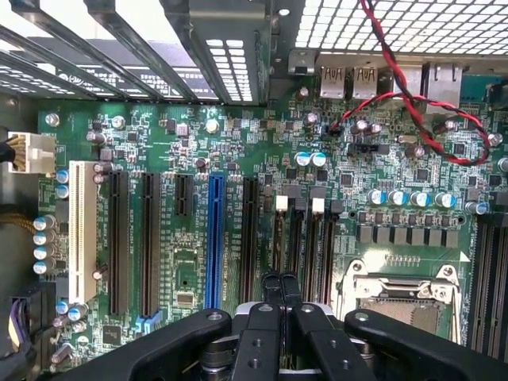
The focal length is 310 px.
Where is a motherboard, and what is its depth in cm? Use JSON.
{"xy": [177, 202], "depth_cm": 18.4}
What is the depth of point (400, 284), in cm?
19.1
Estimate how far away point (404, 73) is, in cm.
15.7
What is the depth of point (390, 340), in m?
0.092
